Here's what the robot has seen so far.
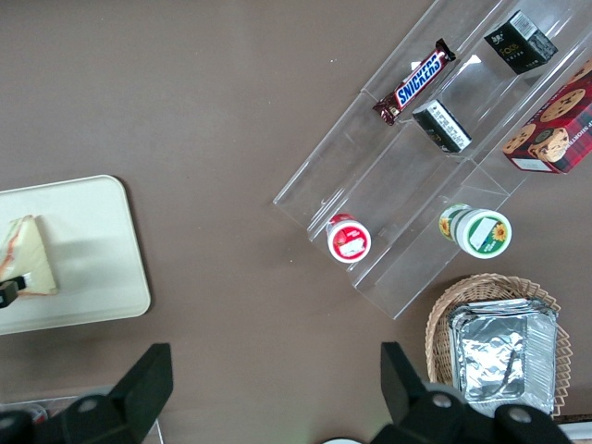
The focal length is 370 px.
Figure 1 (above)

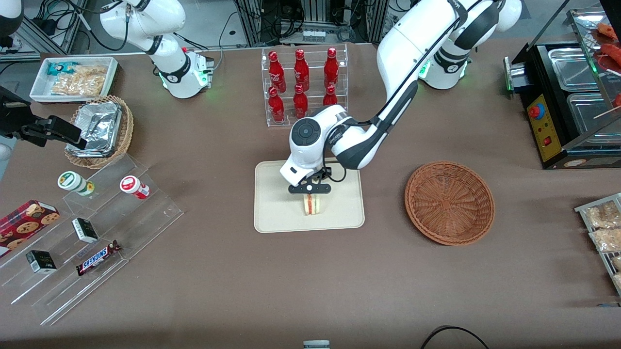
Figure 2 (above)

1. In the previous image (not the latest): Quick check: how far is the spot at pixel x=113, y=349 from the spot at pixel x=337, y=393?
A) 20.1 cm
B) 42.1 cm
B
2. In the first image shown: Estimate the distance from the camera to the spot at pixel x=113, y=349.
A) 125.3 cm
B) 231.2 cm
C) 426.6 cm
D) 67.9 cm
D
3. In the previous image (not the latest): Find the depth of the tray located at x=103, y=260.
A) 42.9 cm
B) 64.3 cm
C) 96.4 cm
B
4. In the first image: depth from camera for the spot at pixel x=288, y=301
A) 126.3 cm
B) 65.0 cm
B
